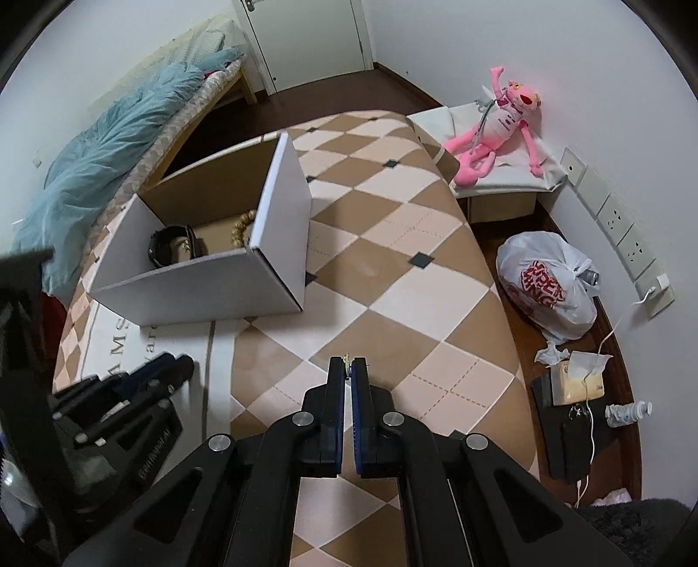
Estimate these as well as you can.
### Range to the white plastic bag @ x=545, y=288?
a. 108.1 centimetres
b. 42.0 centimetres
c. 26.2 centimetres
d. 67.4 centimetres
b

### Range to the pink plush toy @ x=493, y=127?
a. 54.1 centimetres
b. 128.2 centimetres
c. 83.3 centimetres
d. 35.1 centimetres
a

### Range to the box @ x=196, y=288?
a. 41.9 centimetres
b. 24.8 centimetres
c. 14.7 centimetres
c

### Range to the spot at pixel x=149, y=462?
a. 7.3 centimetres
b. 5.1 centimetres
a

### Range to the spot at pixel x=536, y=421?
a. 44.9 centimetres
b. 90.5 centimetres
a

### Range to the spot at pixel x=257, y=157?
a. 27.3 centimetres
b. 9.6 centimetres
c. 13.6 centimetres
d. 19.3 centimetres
d

